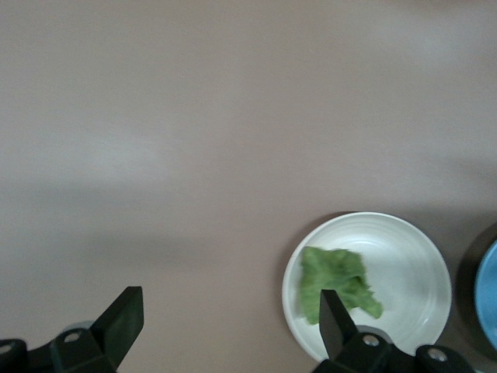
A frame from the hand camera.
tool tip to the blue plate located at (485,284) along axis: 0.183 metres
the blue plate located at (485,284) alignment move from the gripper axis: 0.287 metres right, 0.065 metres down
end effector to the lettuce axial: 0.188 metres
